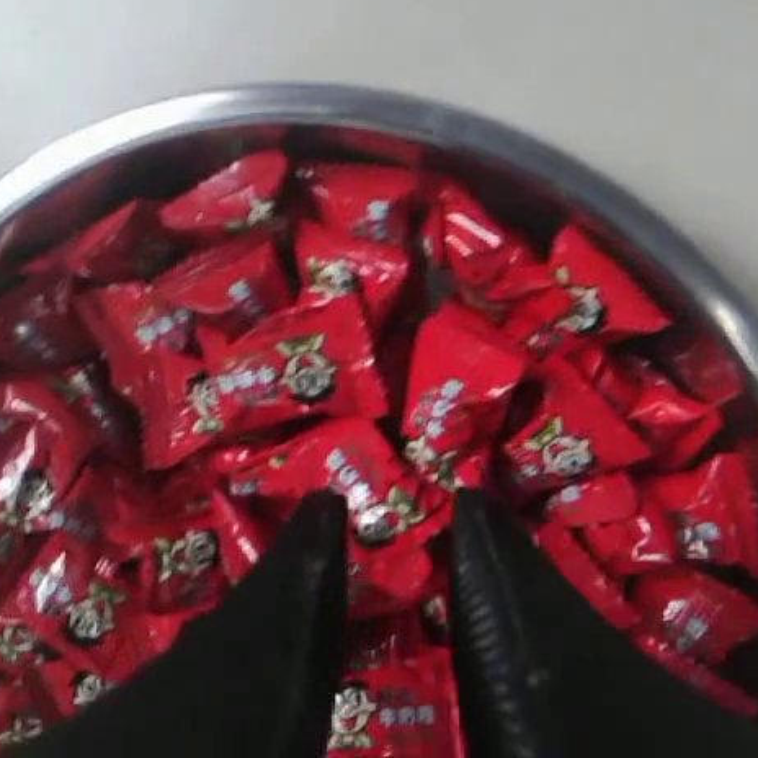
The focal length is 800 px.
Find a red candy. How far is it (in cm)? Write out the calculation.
Position in the image: (703, 618)
Endpoints: (679, 650), (714, 580)
Size in pixels = √((714 - 679)² + (650 - 580)²) = 78 px
Physical size ≈ 1.9 cm
Depth = focal length × physical size / size in pixels = 800 × 1.9 / 78 = 19.5 cm
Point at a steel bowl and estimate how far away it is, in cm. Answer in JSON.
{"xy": [147, 152], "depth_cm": 17.9}
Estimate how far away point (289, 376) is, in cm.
17.8
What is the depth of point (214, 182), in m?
0.181
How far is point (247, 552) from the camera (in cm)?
17.5
